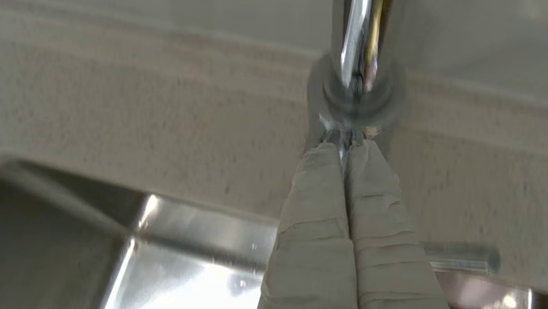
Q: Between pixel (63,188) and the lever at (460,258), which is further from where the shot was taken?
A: Pixel (63,188).
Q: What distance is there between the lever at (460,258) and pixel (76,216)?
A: 356 millimeters.
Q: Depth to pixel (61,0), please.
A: 312 millimeters.
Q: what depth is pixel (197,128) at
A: 322 millimeters.
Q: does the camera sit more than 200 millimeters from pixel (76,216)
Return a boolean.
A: True
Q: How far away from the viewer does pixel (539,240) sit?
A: 259 millimeters.
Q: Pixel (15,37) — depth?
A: 351 millimeters.
